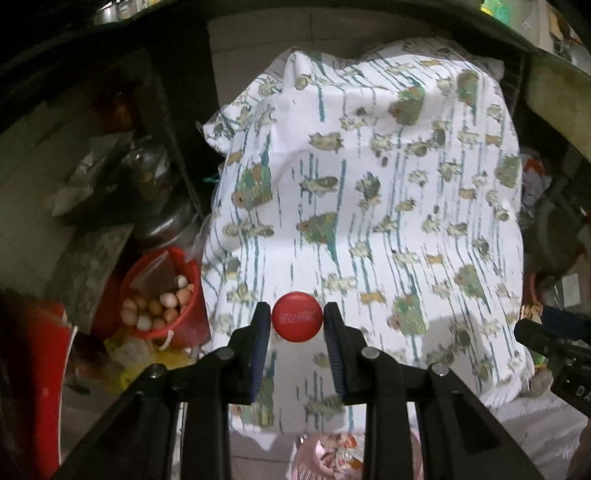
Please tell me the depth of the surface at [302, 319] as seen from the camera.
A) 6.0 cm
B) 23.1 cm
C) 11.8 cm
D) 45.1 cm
C)

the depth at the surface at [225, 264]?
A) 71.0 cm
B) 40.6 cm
B)

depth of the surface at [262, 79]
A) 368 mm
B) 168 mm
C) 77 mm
A)

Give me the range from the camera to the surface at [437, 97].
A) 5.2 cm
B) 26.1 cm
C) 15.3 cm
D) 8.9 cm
B)

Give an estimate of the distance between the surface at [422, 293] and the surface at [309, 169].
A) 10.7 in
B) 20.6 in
A)

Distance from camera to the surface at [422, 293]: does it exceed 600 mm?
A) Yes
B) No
B)

